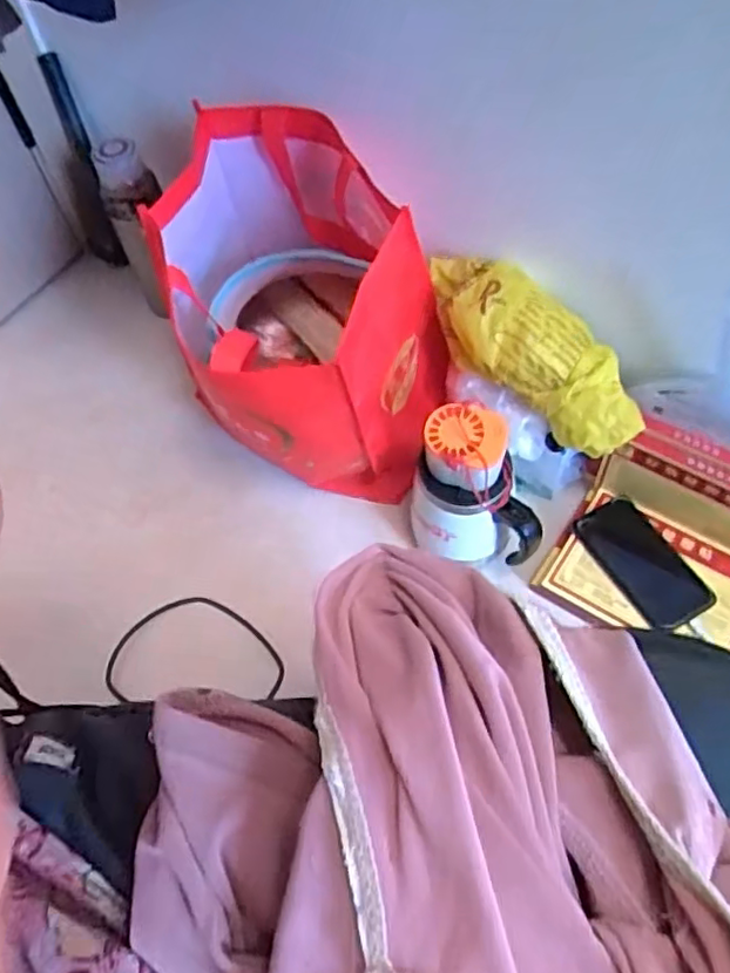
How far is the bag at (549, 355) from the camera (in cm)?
64.4
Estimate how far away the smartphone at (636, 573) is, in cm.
72.5
